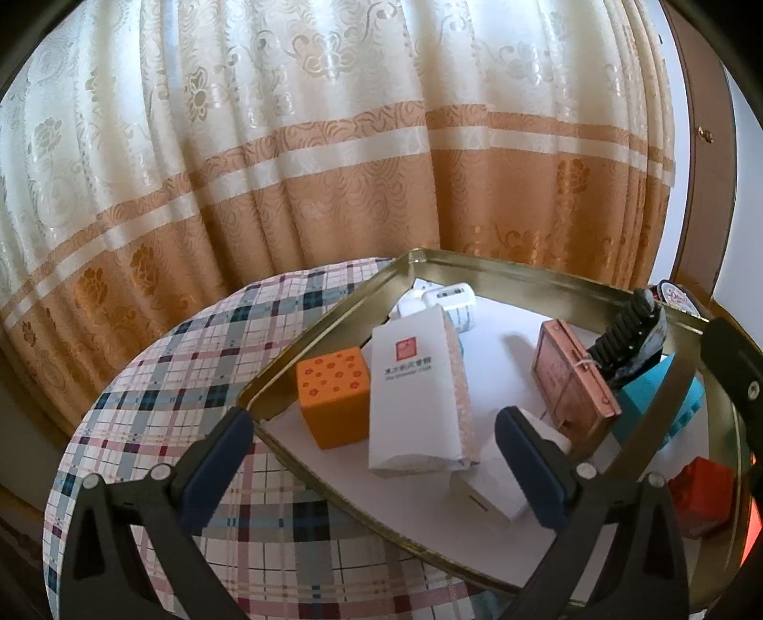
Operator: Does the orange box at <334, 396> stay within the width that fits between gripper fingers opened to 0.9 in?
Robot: No.
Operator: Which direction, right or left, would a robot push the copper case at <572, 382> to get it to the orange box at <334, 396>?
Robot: Left.
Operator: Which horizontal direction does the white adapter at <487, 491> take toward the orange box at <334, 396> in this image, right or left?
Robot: Left.
